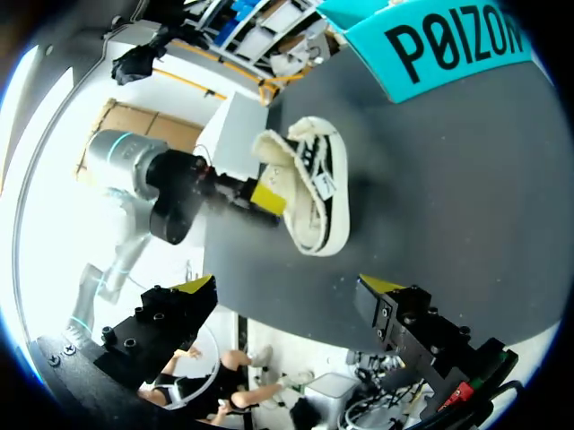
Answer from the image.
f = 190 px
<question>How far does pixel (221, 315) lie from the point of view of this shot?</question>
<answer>approx. 1.490 metres</answer>
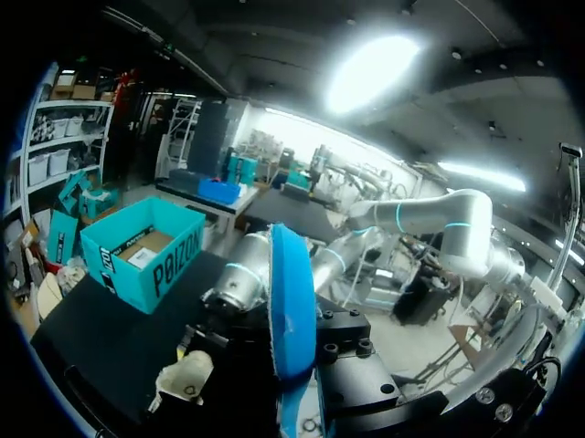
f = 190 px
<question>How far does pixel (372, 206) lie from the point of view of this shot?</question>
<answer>approx. 0.591 metres</answer>
